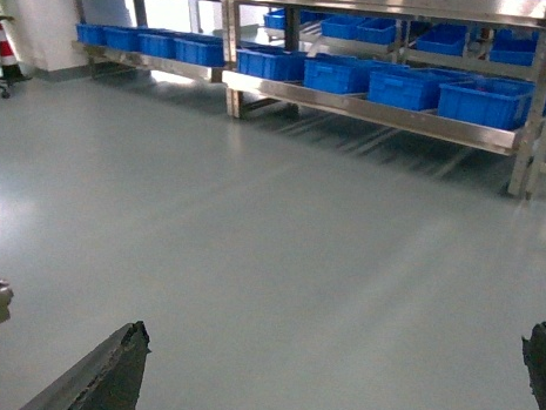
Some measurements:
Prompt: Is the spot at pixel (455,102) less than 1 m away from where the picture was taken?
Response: Nope

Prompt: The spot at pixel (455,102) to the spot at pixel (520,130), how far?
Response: Approximately 0.3 m

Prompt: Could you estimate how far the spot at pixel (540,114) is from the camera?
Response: Approximately 2.1 m

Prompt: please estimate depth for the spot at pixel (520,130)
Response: Approximately 2.2 m

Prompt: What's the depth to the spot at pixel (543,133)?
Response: Approximately 2.2 m

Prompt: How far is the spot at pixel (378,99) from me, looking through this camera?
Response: Approximately 2.6 m

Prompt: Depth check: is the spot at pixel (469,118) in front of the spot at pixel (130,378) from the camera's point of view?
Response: Nope

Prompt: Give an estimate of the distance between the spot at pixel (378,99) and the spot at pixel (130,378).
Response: Approximately 2.6 m

